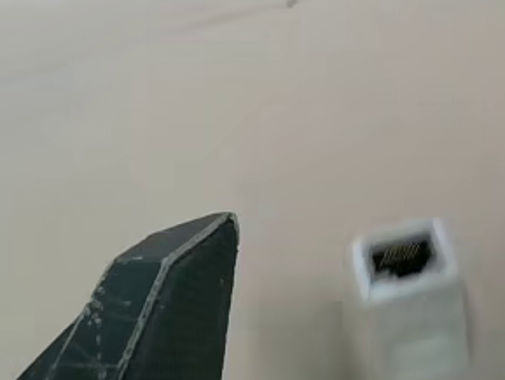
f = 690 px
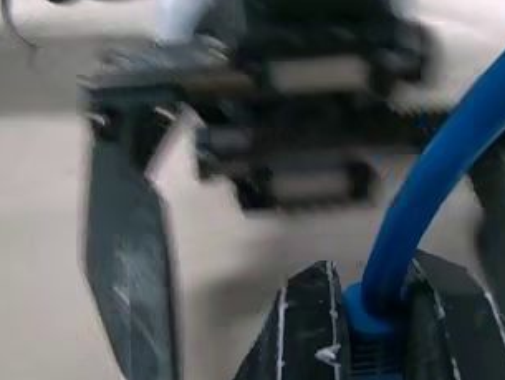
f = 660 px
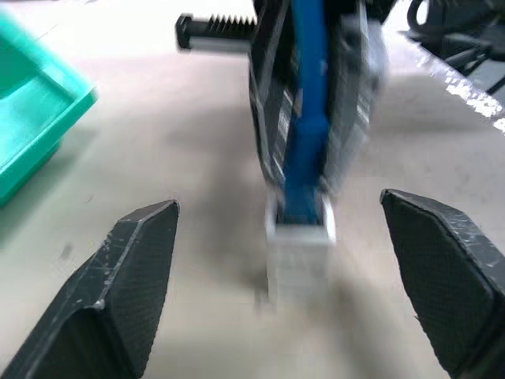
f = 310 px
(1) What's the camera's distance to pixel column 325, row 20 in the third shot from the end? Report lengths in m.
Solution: 0.249m
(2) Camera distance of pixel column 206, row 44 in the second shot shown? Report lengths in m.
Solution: 0.139m
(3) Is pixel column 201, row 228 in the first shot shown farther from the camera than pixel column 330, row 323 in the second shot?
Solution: Yes
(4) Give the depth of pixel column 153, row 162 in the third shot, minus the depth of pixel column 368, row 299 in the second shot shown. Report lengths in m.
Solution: 0.081m
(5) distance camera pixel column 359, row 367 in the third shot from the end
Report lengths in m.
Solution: 0.133m
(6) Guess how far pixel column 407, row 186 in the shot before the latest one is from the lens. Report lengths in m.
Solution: 0.073m
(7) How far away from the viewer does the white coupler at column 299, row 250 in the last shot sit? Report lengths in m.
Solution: 0.090m
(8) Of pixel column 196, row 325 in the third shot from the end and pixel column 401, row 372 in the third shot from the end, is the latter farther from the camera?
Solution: Yes
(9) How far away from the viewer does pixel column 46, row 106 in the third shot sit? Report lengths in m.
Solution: 0.161m
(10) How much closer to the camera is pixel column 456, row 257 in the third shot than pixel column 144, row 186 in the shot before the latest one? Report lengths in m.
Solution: 0.069m
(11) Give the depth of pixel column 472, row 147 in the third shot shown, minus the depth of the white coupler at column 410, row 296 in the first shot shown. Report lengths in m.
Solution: 0.042m
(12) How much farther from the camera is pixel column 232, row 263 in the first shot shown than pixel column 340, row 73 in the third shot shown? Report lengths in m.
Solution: 0.023m
